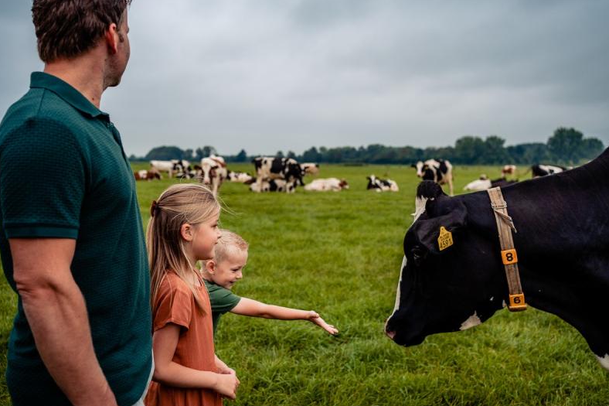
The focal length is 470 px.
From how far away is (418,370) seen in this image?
4087mm

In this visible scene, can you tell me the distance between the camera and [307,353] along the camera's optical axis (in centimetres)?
446

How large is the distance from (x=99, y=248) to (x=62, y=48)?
61 cm

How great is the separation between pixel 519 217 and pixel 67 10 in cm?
222

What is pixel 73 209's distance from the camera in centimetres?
128

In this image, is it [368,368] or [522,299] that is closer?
[522,299]

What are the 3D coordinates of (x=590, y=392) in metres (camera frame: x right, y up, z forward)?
(2.26, -1.50, 3.75)

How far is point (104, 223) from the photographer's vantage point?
144 centimetres

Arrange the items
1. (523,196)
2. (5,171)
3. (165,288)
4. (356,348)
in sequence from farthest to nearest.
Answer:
(356,348)
(523,196)
(165,288)
(5,171)

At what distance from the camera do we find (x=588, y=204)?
2514 mm

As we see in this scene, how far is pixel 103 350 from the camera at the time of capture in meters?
1.53

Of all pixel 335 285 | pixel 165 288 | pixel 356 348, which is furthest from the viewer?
pixel 335 285

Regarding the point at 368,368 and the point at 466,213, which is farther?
the point at 368,368

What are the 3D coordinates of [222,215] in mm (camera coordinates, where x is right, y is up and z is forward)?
(-2248, -342, 13059)

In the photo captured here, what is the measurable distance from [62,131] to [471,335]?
4526 mm

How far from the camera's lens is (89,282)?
145 centimetres

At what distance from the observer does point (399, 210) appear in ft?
48.6

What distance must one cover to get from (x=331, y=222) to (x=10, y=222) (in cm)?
1106

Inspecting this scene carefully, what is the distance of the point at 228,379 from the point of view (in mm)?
2185

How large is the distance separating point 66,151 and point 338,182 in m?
26.9

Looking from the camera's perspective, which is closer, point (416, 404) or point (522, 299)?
point (522, 299)

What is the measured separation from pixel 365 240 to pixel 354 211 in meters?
4.96

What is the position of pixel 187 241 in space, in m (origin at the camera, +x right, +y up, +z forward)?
(-0.55, -0.18, 2.21)
